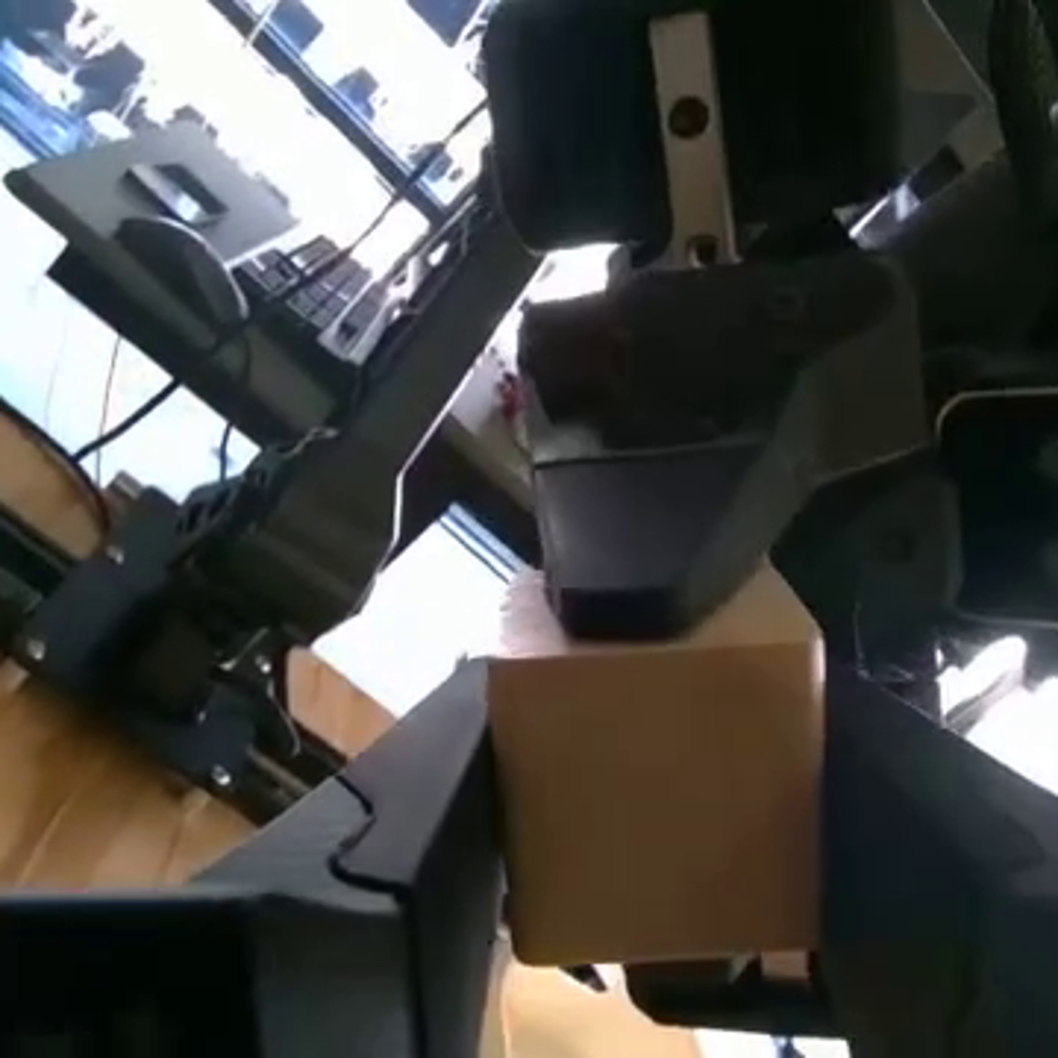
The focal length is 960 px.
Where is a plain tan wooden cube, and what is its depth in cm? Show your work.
Position in the image: (656, 736)
Endpoints: (500, 772), (820, 761)
Size in pixels = √((820 - 500)² + (772 - 761)²) = 320 px
Real size ≈ 2.8 cm
Distance = focal length × real size / size in pixels = 960 × 2.8 / 320 = 8.4 cm
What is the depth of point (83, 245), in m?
0.735
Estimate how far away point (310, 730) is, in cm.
56.6
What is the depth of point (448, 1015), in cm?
7.2
